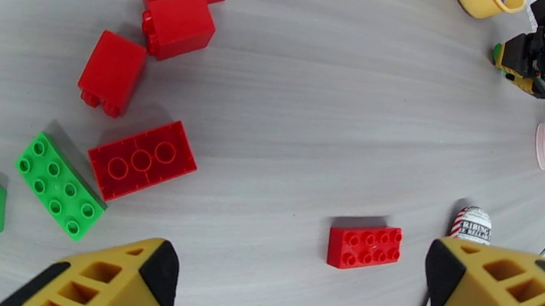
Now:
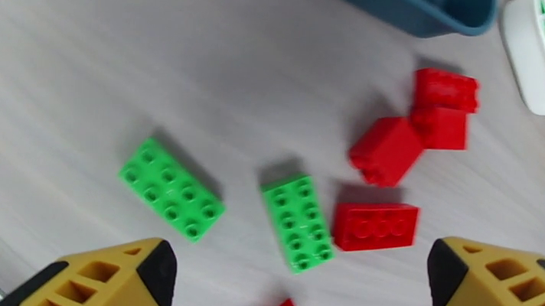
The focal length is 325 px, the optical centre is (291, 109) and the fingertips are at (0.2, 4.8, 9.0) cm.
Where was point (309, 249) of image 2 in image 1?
[72, 209]
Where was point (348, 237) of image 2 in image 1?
[102, 183]
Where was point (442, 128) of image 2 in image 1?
[164, 20]
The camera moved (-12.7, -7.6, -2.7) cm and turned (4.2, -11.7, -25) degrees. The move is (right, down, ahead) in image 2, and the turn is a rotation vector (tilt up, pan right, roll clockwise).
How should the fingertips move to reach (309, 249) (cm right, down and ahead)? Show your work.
Same point in image 1: (72, 209)
Lens distortion: too large to triangulate
Depth ≈ 20.0 cm
Right of the camera ≈ 1.2 cm
Down from the camera ≈ 9.3 cm
Offset = (right, down, depth) − fingertips = (1.2, 9.3, 20.0) − (0.2, 4.8, 9.0) = (1.0, 4.5, 11.0) cm
Is that point where the fingertips would close? no
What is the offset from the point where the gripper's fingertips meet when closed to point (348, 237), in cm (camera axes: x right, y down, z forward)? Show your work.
Same point in image 1: (102, 183)
Lens distortion: too large to triangulate
Depth ≈ 21.1 cm
Right of the camera ≈ 4.0 cm
Down from the camera ≈ 9.0 cm
Offset = (right, down, depth) − fingertips = (4.0, 9.0, 21.1) − (0.2, 4.8, 9.0) = (3.8, 4.2, 12.1) cm
Is that point where the fingertips would close? no
